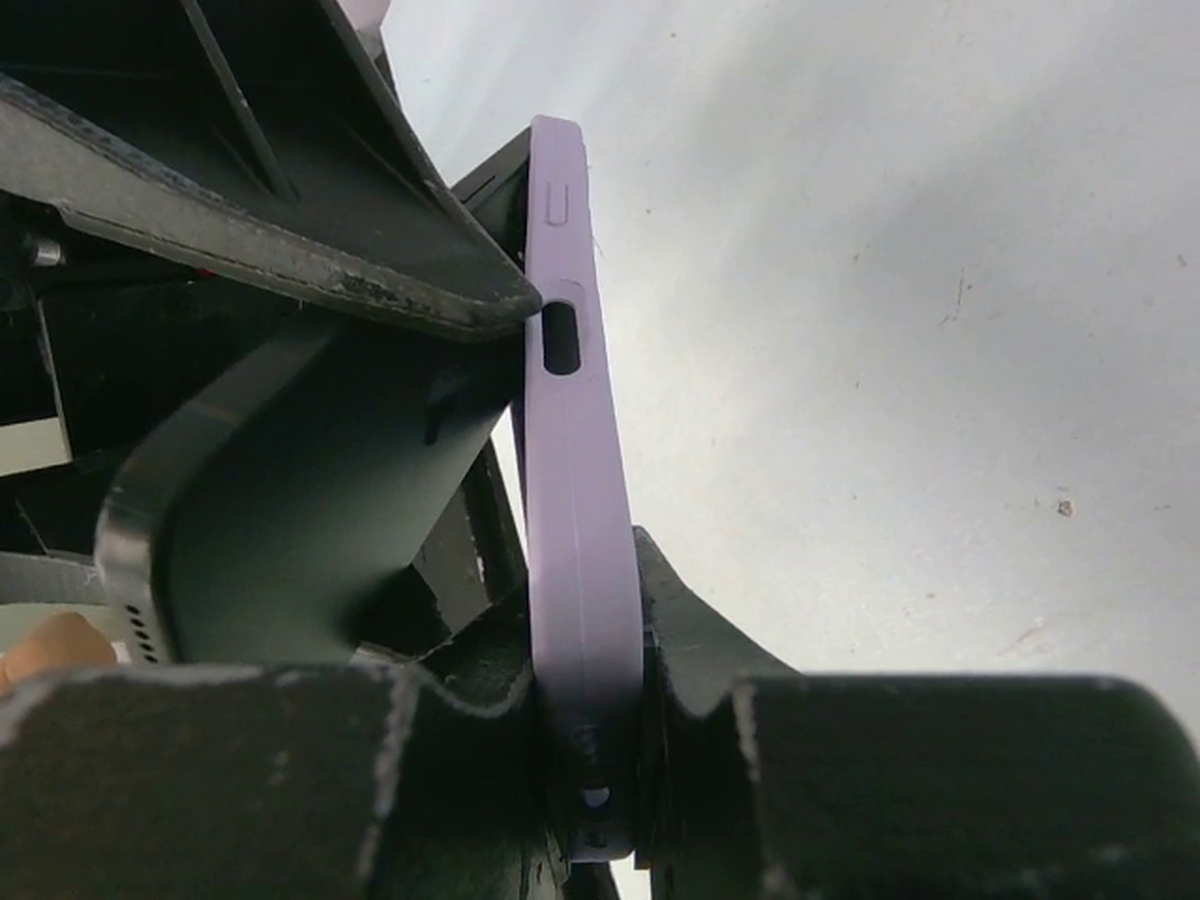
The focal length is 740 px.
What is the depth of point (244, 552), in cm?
8.9
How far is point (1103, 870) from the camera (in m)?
0.029
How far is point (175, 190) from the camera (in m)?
0.094
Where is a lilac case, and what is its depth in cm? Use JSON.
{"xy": [585, 595], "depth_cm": 7.8}
